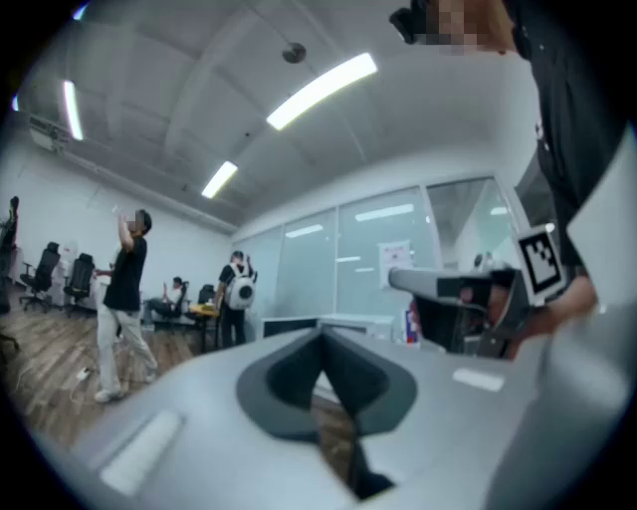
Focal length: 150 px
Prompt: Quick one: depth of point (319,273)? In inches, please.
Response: 73.7 inches

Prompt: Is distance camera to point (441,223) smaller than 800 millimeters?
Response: Nope

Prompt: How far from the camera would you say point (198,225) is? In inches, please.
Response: 121.7 inches

